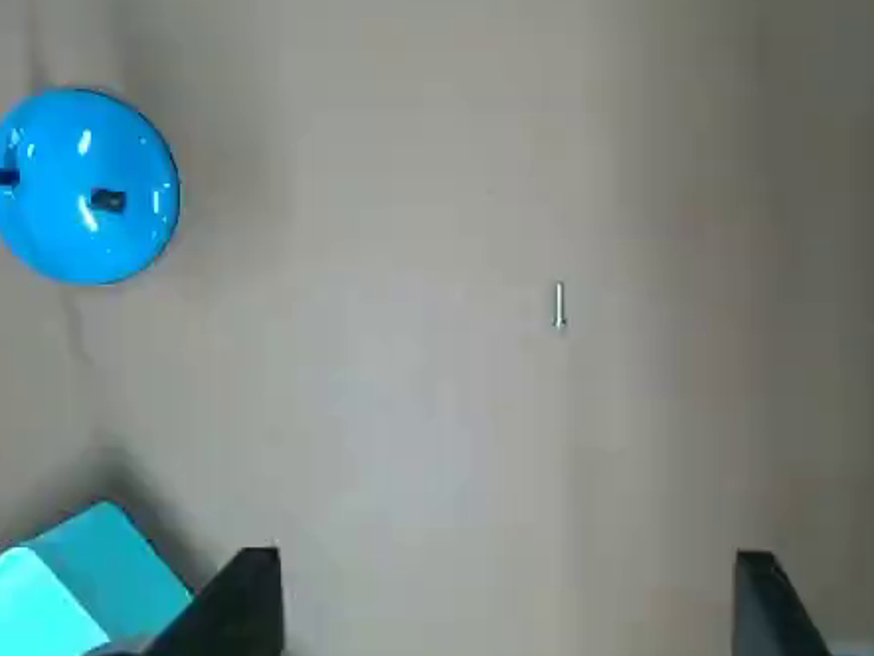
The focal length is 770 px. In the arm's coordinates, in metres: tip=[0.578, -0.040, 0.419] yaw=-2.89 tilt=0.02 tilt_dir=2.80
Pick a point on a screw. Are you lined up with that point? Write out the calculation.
Screw: at (560, 307)
Going straight down, the gripper lands at: (544, 304)
Gap right in the picture ≈ 0.012 m
Gap up in the picture ≈ -0.002 m
Picture right, in the arm's axes = (cos(yaw), sin(yaw)) = (cos(-2.89), sin(-2.89)) = (-0.969, -0.249)
Picture up, in the arm's axes = (-sin(yaw), cos(yaw)) = (0.249, -0.969)
Move = gap right · picture right + gap up · picture up = 0.012 · (-0.969, -0.249) + (-0.002) · (0.249, -0.969) = (-0.012, -0.001) m
Goal = tip + move = (0.578, -0.040) + (-0.012, -0.001) = (0.566, -0.041) m
Length of the move = √((-0.012)² + (-0.001)²) = 0.012 m
Lined up (within 0.02 m)? 0.012 < 0.02, so yes
